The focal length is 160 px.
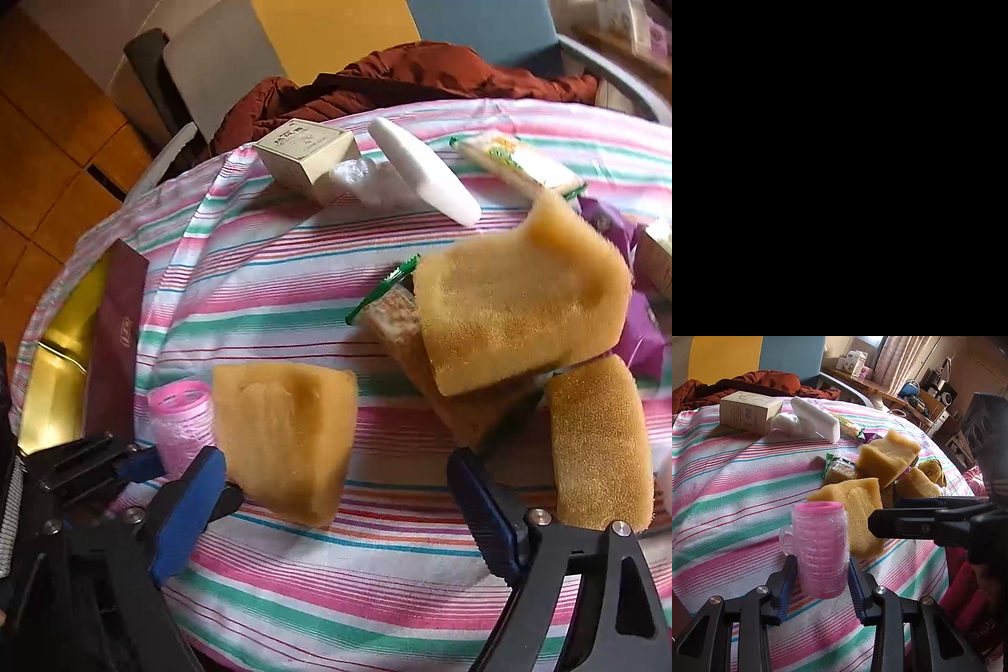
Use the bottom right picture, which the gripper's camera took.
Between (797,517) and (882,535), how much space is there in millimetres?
57

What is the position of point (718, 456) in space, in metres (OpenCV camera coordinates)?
(-0.156, -0.067, 0.161)

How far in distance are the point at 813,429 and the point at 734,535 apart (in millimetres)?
196

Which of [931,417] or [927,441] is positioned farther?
[931,417]

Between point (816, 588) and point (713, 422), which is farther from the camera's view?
point (713, 422)

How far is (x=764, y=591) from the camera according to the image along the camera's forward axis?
0.220ft

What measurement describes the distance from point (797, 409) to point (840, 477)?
0.143 m

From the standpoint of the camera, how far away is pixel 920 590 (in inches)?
6.28

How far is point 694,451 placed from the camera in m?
0.151

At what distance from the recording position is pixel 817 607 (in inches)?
4.42

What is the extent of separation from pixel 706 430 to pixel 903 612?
32.7cm

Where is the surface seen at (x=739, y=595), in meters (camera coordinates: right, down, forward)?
(-0.078, 0.072, 0.093)

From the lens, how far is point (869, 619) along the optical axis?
62 millimetres

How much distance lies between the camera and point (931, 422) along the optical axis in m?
1.424

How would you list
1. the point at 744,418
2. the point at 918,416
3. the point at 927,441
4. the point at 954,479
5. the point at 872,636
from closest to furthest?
1. the point at 872,636
2. the point at 744,418
3. the point at 954,479
4. the point at 927,441
5. the point at 918,416

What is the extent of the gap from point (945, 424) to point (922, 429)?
717 mm

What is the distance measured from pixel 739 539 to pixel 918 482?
220mm

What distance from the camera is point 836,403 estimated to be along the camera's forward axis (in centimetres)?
41.1

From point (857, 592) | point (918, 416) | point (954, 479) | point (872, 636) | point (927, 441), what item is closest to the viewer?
point (857, 592)

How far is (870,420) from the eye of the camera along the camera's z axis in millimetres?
423

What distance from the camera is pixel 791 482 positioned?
0.593 feet

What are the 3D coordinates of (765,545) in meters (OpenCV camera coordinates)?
(-0.065, 0.036, 0.127)

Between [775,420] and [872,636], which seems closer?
[872,636]
